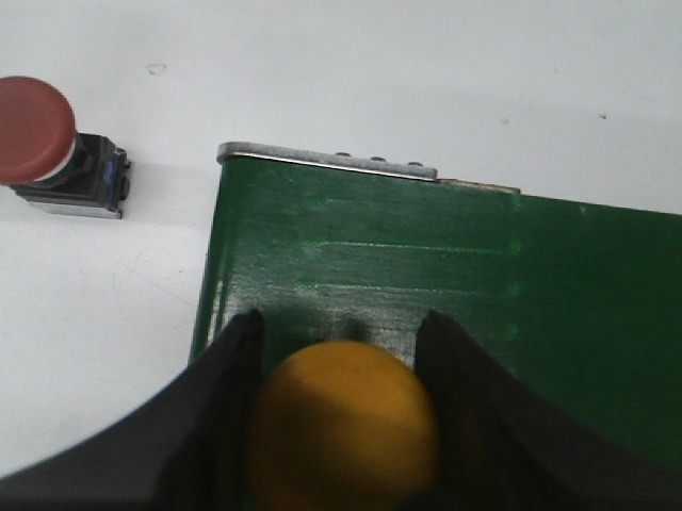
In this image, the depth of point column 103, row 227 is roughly 24.8 centimeters.
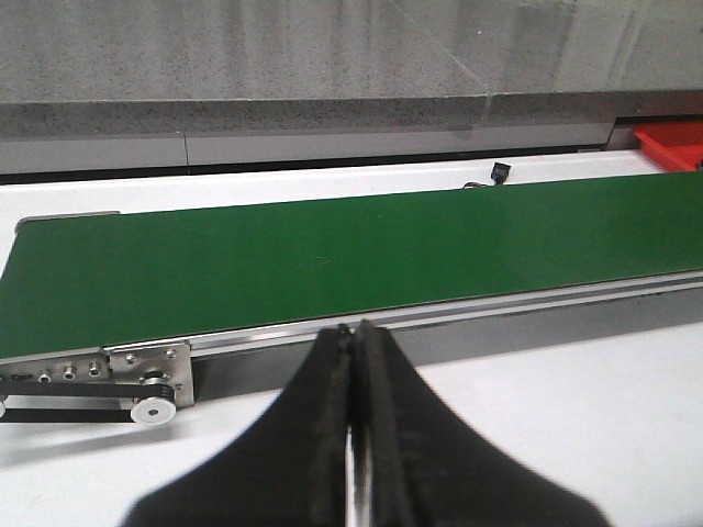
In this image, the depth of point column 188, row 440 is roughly 37.7 centimeters.
